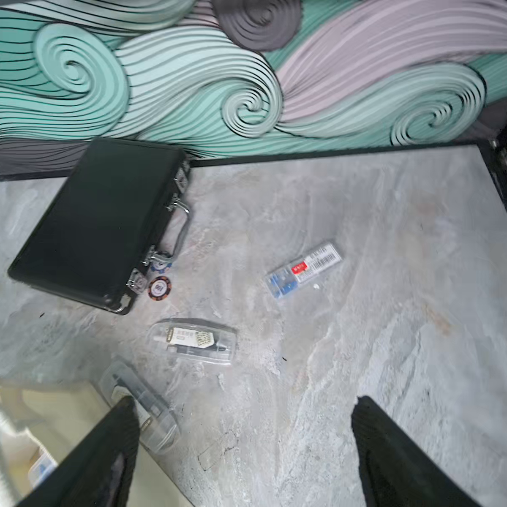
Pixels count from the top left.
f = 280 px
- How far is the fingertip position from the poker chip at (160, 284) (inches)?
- About 16.3in
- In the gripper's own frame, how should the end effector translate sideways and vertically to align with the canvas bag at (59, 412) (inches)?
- Left by 8.0in; down by 8.2in
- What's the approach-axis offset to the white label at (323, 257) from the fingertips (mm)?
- About 348mm
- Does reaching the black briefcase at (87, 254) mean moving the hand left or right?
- Left
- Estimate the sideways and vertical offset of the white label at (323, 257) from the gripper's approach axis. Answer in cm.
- Right by 13.7cm; down by 12.8cm
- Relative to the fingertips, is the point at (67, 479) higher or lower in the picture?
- Lower
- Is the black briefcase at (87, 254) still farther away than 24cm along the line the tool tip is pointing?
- Yes
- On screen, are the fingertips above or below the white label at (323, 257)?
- Below
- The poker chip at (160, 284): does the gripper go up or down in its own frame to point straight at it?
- Down
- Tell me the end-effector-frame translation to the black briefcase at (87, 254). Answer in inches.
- Left by 9.6in; down by 4.7in; forward by 13.4in
